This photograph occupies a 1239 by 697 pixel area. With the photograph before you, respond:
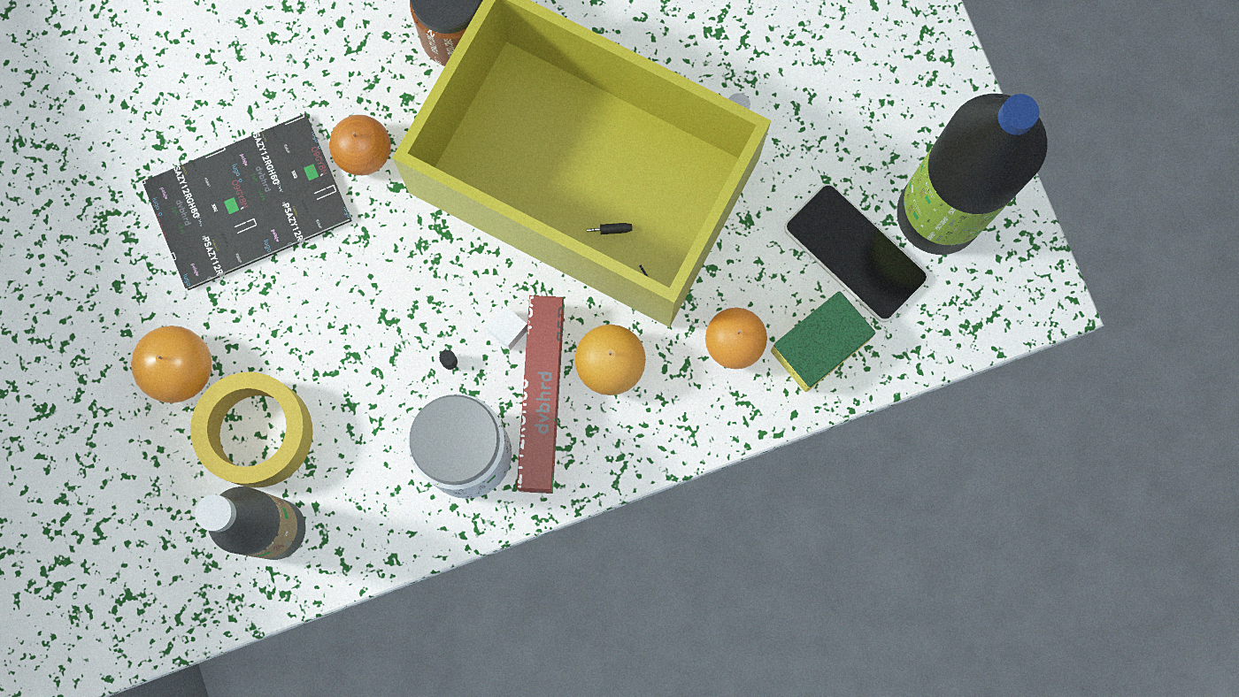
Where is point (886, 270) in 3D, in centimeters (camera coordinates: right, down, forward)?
(26.9, -7.9, 150.9)

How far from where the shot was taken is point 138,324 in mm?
1505

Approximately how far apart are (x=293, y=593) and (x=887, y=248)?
682 mm

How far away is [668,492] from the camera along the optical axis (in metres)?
2.35

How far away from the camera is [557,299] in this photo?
4.816 feet

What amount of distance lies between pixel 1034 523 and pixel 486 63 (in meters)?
1.27

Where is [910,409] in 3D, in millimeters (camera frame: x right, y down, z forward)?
(462, 96, 2379)

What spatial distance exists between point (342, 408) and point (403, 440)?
69 millimetres

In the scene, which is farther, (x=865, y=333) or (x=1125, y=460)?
(x=1125, y=460)

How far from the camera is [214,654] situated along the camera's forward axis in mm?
1449

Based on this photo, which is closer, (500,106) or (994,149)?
(994,149)

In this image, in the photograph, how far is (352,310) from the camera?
1.51m

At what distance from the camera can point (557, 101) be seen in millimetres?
1545

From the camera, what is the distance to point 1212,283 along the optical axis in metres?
2.42

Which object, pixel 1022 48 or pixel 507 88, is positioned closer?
pixel 507 88

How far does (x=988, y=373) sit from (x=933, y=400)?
100mm

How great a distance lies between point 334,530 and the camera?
1.47m
